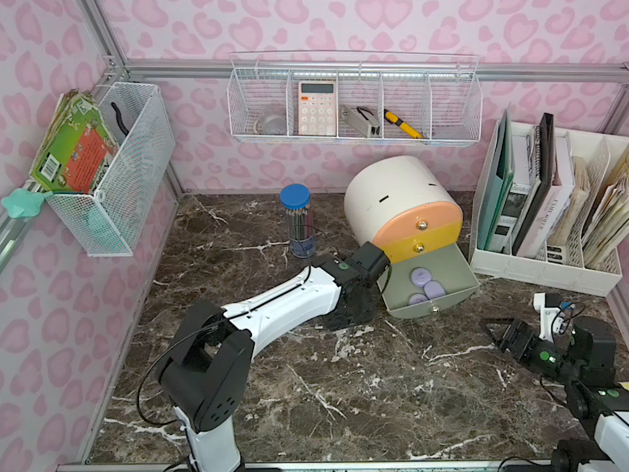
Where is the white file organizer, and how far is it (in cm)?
(542, 206), 85.5 cm
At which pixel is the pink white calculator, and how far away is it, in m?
(317, 102), 0.965 m
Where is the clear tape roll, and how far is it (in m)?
(275, 125), 0.996 m
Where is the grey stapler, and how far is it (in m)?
(356, 116), 1.034 m
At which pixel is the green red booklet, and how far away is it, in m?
(76, 146), 0.740 m
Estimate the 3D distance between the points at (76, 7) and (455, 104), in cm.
83.8
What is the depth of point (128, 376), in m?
0.89
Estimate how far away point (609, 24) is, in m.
0.91
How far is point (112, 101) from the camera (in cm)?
89.1
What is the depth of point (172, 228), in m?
1.19
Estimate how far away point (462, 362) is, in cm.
90.3
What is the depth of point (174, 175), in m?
1.22
